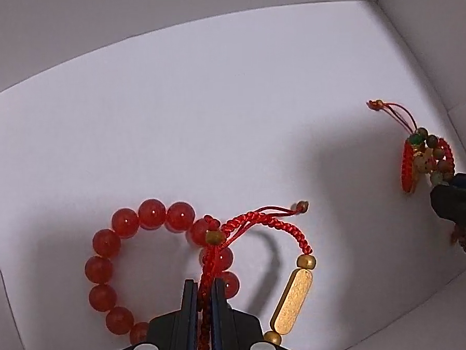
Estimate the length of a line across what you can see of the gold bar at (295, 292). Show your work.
True size ≈ 2.9 cm
Opposite edges: (277, 332), (306, 269)
Size in pixels = sqrt((306 - 277)^2 + (332 - 269)^2) = 69 px
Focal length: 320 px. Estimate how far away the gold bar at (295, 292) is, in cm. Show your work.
Distance = focal length * true size / size in pixels = 320 * 2.9 / 69 = 13.4 cm
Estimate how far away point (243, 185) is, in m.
0.164
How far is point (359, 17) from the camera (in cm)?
19.1
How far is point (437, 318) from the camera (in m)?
0.130
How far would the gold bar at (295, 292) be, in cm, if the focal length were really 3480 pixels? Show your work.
Distance = focal length * true size / size in pixels = 3480 * 2.9 / 69 = 146.3 cm
